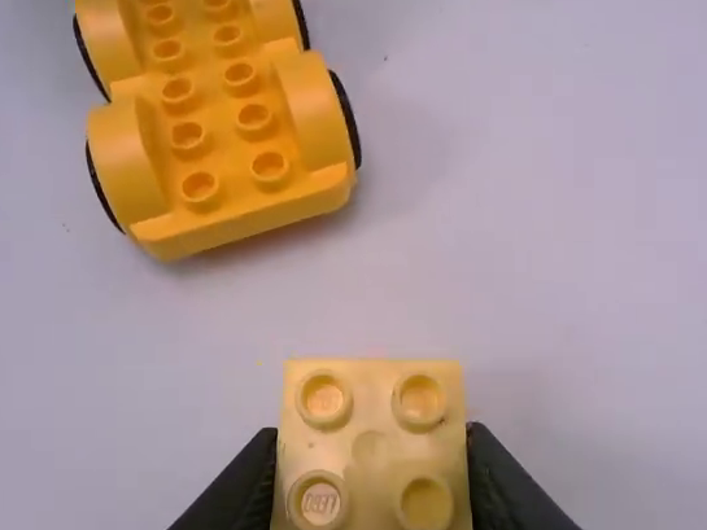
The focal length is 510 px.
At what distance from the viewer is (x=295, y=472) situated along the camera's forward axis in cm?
8.3

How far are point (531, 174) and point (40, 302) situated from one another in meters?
0.13

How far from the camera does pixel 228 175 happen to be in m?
0.12

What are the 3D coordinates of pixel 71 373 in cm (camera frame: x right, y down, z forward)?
(-6.6, 2.5, 12.0)

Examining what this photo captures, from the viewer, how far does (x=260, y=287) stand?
0.419 feet

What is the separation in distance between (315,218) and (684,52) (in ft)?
0.43

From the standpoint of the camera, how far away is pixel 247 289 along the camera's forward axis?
0.13m

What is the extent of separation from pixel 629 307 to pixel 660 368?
0.051 ft

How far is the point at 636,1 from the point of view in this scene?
0.570ft

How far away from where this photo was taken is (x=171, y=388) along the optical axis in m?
0.12

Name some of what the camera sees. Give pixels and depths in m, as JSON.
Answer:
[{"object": "yellow block", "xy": [372, 483], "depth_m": 0.082}]

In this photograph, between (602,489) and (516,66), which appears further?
(516,66)

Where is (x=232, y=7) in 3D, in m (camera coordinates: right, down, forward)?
(-0.033, -0.071, 0.141)

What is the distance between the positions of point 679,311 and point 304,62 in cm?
10.6

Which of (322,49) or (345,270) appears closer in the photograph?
(345,270)

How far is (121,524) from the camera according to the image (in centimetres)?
10.3

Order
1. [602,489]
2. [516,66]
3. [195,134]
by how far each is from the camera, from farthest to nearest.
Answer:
1. [516,66]
2. [195,134]
3. [602,489]

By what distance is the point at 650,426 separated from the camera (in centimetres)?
10.5
